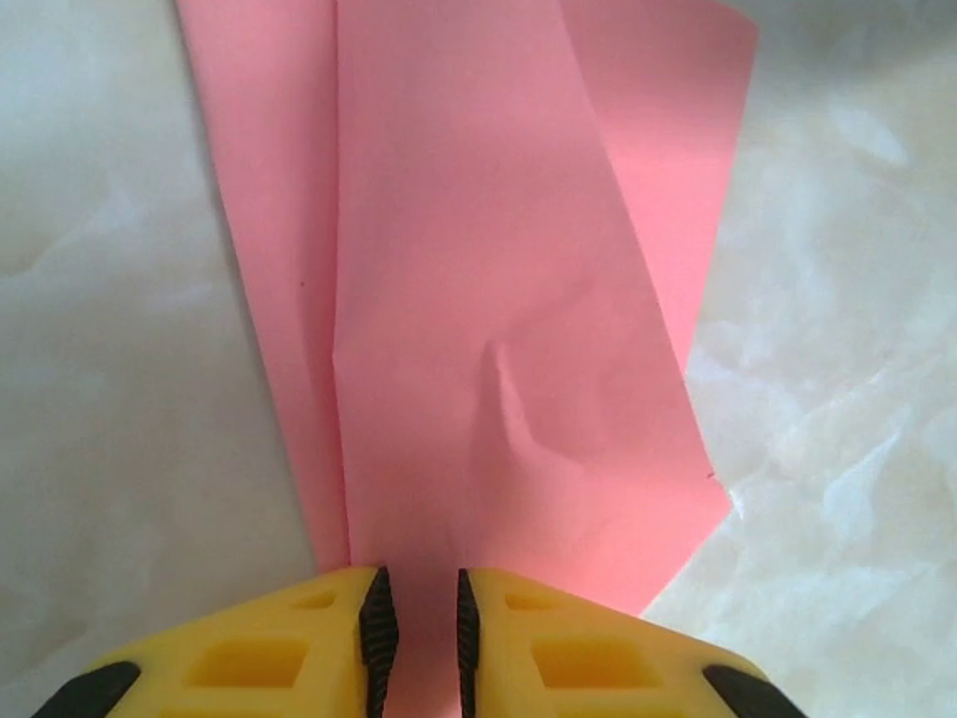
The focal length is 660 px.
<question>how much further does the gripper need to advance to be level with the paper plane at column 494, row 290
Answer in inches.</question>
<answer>0.8</answer>
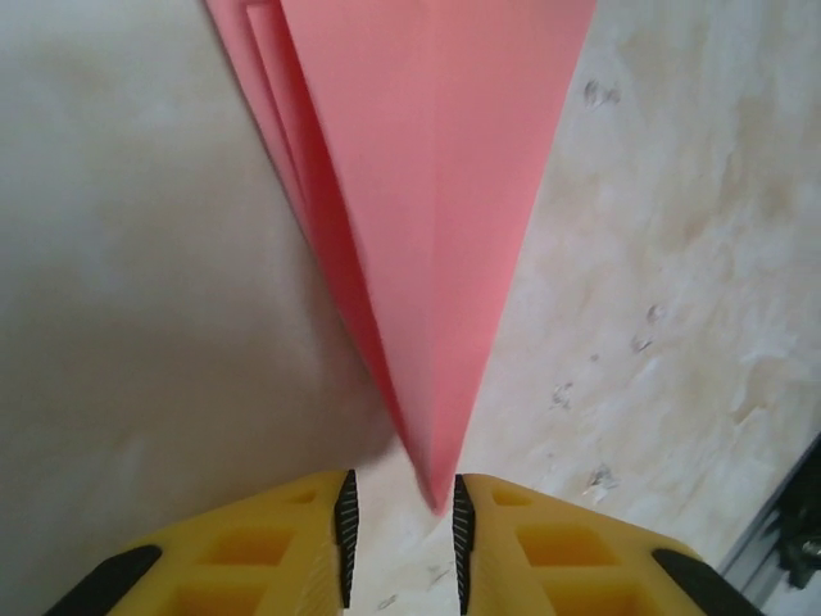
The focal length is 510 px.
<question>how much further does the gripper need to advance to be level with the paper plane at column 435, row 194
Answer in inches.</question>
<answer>1.3</answer>
